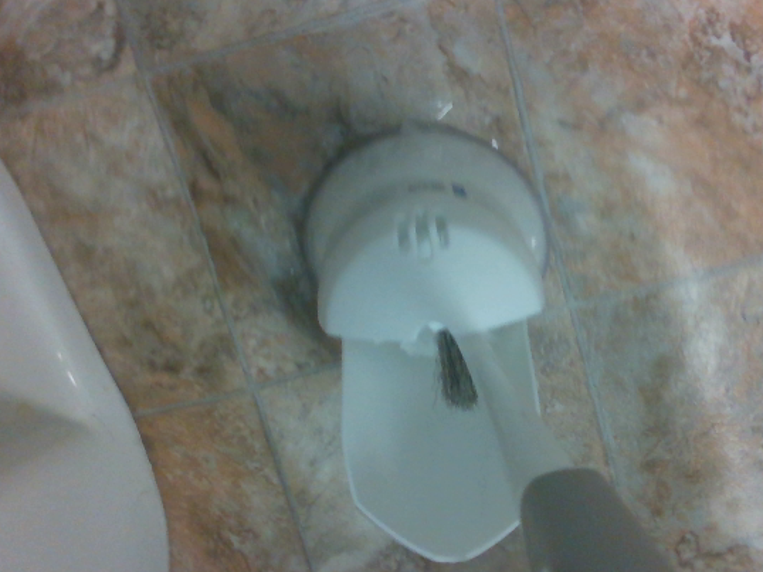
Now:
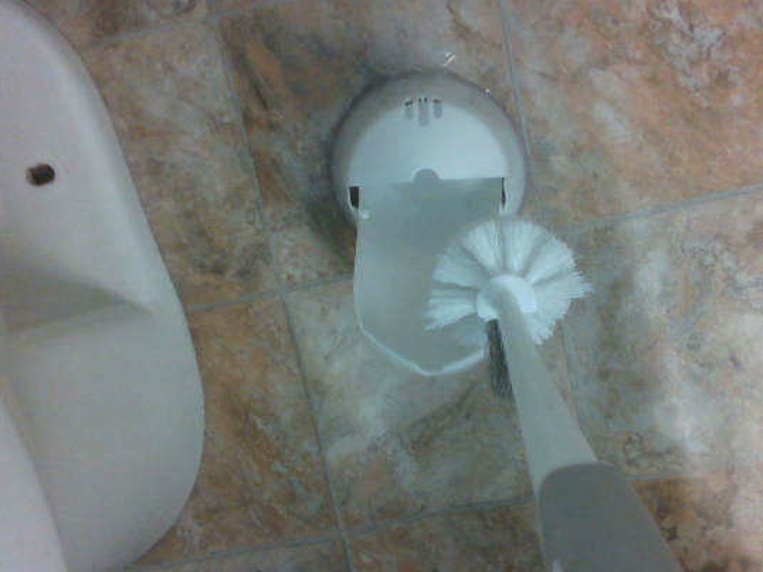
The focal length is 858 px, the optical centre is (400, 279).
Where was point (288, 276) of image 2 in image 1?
[259, 370]
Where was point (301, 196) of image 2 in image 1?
[269, 278]
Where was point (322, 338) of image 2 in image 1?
[306, 442]
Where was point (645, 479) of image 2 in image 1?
out of view
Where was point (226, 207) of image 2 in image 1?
[176, 295]
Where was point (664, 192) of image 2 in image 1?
[716, 248]
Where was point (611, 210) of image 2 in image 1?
[651, 273]
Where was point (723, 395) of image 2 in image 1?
out of view
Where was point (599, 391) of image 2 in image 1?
[644, 484]
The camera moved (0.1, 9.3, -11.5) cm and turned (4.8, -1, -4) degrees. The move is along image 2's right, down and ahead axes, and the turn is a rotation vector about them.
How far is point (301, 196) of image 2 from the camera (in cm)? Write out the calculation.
Same point in image 1: (269, 278)
Lens distortion: small
Corrected for the turn = (269, 278) rotated by (-4.8, 1, 4) degrees = (282, 341)
Shift in y = 341 − 196 = 145 px
Pixels from centre = 341 − 279 = 62 px
Depth = (focal length × move down − pixels from centre × move ahead) / shift = (858 × 9.3 − 62 × (-11.5)) / 145 = (7979.4 − (-713)) / 145 = 8692.4 / 145 = 59.9 cm
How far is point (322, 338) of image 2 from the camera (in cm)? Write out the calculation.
Same point in image 1: (306, 442)
Lens distortion: small
Corrected for the turn = (306, 442) rotated by (-4.8, 1, 4) degrees = (306, 511)
Shift in y = 511 − 338 = 173 px
Pixels from centre = 511 − 279 = 232 px
Depth = (focal length × move down − pixels from centre × move ahead) / shift = (858 × 9.3 − 232 × (-11.5)) / 173 = (7979.4 − (-2668)) / 173 = 10647.4 / 173 = 61.5 cm
